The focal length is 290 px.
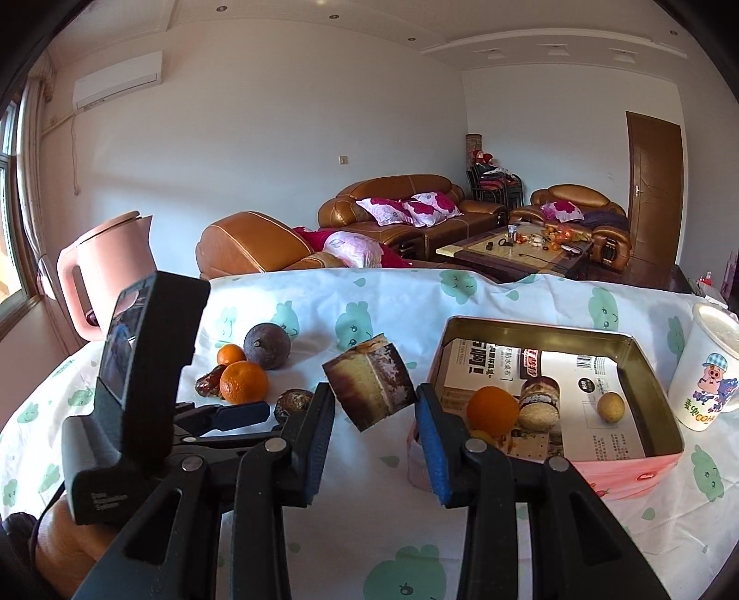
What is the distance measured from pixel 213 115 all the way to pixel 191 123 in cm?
19.9

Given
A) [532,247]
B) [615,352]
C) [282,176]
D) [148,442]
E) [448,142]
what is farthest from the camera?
[448,142]

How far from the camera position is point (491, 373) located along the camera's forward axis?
24.5 centimetres

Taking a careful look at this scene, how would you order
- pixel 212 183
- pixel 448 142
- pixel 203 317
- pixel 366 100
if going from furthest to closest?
pixel 448 142
pixel 366 100
pixel 212 183
pixel 203 317

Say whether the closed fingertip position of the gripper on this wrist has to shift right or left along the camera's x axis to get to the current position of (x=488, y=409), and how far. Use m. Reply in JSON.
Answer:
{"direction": "right", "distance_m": 0.080}

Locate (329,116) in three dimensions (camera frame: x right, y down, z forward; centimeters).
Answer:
(-43.9, -202.8, 230.3)

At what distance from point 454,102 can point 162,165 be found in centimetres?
404.7

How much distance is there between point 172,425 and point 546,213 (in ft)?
12.133

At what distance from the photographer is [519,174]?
137.06 inches

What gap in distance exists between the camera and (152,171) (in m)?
1.469

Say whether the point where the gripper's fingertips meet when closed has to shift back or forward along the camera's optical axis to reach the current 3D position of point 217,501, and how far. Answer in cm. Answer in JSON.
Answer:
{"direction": "back", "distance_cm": 7.1}

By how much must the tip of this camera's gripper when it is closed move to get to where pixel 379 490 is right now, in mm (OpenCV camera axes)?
(4, 79, 35)

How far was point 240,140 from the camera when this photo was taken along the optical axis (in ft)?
6.125

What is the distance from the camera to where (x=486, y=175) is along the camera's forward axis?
11.271 ft

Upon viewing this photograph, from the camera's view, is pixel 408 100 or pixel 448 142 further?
pixel 448 142

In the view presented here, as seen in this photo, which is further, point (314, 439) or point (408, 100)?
point (408, 100)

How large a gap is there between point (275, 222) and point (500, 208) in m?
2.960

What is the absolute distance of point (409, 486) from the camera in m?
0.165

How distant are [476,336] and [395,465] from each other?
14.6cm

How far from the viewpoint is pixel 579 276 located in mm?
1614

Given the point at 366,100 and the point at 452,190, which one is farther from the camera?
the point at 452,190

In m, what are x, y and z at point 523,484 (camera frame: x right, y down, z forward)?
(0.042, 0.046, 0.061)

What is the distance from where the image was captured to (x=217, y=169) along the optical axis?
1.839 meters

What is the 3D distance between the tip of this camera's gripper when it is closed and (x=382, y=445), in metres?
0.091

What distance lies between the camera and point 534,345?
0.807 ft

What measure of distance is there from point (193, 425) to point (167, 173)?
2371 mm

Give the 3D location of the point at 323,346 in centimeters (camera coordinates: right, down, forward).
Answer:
(-5.6, 3.2, 31.5)
